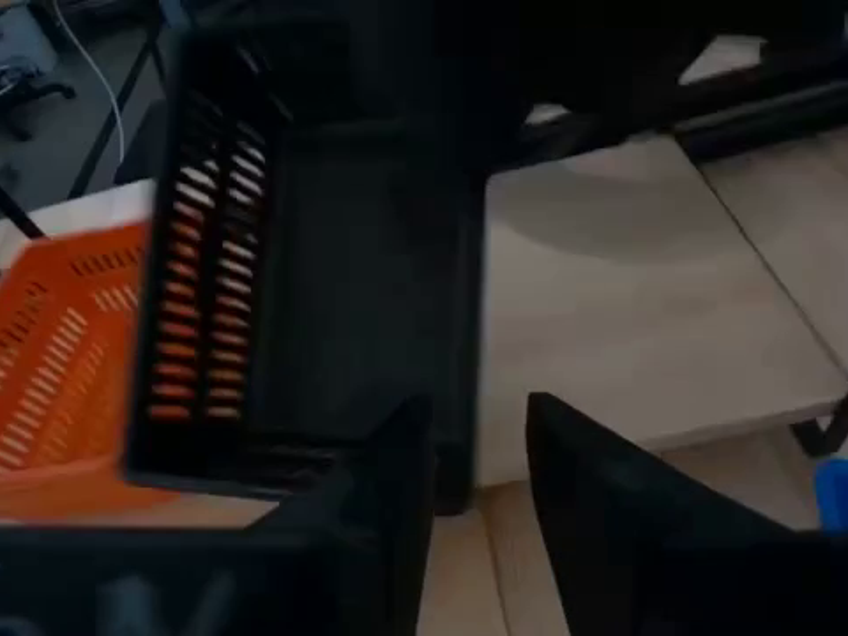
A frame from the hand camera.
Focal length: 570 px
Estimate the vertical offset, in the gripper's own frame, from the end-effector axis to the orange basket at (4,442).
Down 9.3cm.
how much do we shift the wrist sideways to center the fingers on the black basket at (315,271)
Left 6.1cm.
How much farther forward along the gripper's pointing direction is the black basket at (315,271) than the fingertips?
Approx. 13.2cm.
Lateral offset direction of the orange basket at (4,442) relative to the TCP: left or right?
Left.
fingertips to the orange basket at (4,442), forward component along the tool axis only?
Approx. 14.1cm.
